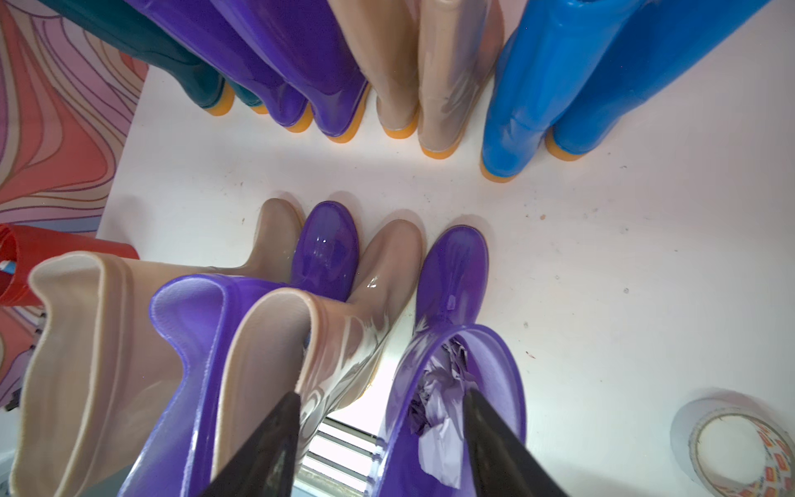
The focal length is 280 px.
Operator: Quick sanity check: is the paper-stuffed beige rubber boot at pixel (103, 377) closer than 0.3 m to the end effector tips?
Robot: yes
Operator: Where is the purple rain boot at pixel (291, 32) left-right relative to the gripper fingers, and how far? Use m. Answer in a sentence.
Robot: Lining my fingers up with the purple rain boot at pixel (291, 32) takes a sideways move of 0.091 m to the left.
Operator: How far does the hand have to reach forward to get level with the glossy purple rubber boot at pixel (189, 19)? Use m. Answer in a sentence.
Robot: Measured along the approach axis, the fingertips are short of the glossy purple rubber boot at pixel (189, 19) by 0.254 m.
